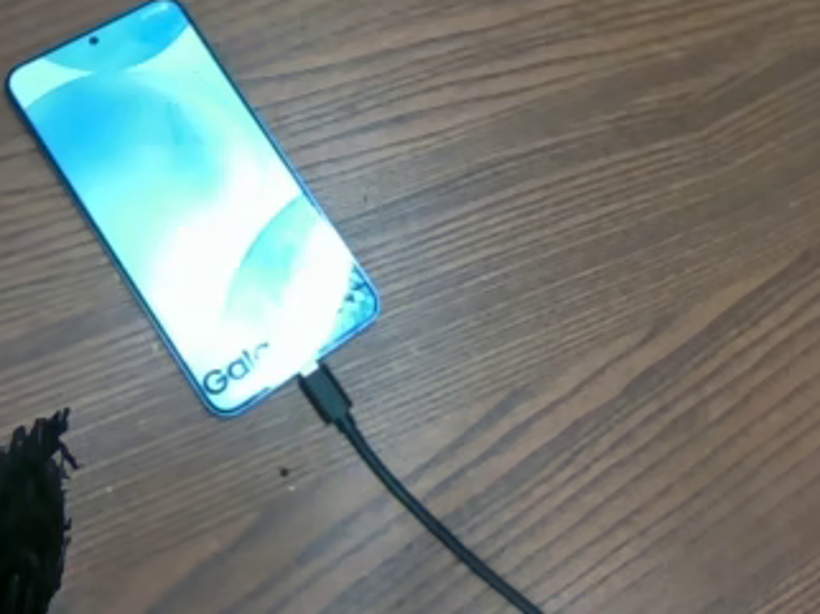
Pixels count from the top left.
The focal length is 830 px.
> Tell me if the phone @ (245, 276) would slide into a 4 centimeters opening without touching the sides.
nope
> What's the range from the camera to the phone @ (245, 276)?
12.5 inches.
